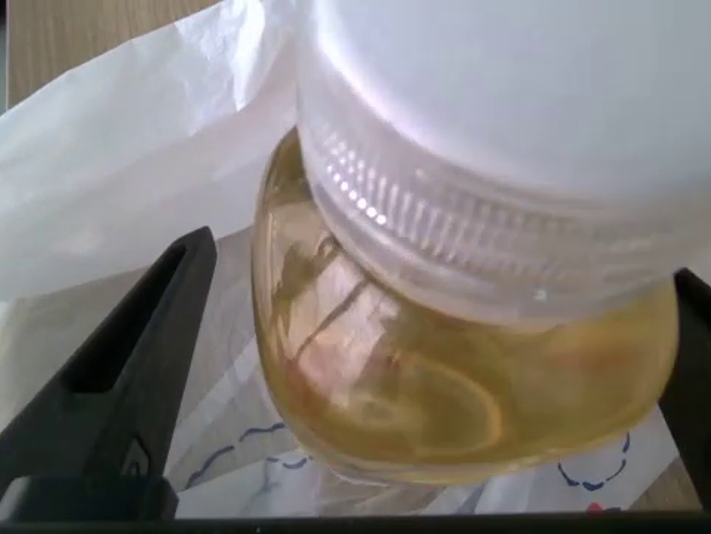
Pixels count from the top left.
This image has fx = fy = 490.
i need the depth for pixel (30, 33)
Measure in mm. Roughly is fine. 286 millimeters
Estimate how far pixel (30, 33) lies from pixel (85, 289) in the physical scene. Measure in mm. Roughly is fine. 184 millimeters
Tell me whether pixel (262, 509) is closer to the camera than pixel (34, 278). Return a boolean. true
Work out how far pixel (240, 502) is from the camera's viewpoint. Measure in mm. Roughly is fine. 167 millimeters
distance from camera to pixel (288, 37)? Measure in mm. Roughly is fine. 182 millimeters
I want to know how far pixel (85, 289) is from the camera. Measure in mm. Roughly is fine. 210 millimeters
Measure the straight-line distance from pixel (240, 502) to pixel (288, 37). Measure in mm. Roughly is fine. 170 millimeters
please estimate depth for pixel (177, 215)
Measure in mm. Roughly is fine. 211 millimeters
